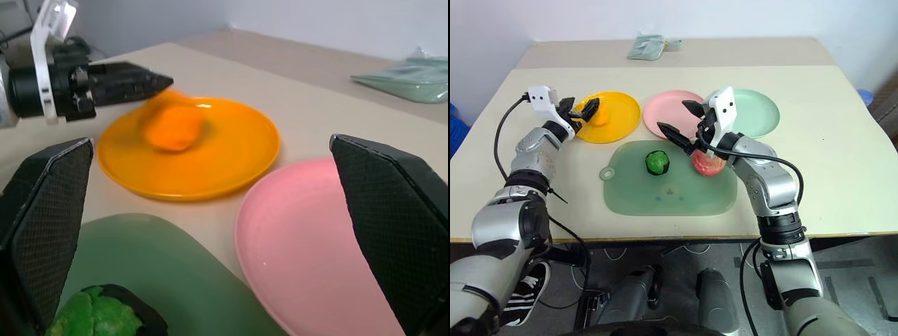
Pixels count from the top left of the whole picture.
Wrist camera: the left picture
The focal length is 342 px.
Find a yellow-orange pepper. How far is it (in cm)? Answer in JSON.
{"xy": [173, 125], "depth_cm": 38.0}
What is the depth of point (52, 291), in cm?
7.1
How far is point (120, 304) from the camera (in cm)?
16.7
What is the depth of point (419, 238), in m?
0.065
